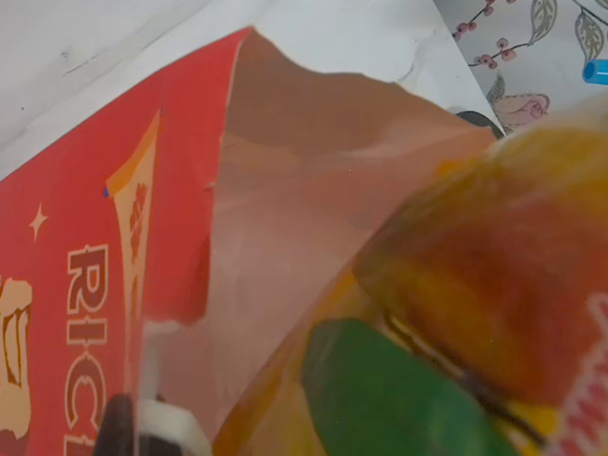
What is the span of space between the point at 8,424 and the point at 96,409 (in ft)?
0.141

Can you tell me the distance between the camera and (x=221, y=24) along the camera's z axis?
50.7 centimetres

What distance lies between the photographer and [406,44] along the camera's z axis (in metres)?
0.720

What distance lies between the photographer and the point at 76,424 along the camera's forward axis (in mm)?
103

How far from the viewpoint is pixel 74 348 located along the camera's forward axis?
0.109 meters

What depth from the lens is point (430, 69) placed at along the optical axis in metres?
0.739

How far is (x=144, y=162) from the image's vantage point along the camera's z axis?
4.33 inches

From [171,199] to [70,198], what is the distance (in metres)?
0.043

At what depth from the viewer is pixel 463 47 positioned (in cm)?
89.1

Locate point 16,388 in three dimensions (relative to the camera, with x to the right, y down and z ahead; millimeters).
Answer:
(-74, 40, 123)

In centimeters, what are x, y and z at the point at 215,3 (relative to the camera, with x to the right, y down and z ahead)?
(-8.9, -22.1, 50.9)

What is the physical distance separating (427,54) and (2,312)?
70.4 cm

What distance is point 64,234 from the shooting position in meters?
0.123

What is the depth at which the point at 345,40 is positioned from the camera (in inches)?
25.09

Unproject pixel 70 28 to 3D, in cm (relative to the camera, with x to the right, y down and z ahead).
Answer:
(-19.5, -15.8, 38.2)
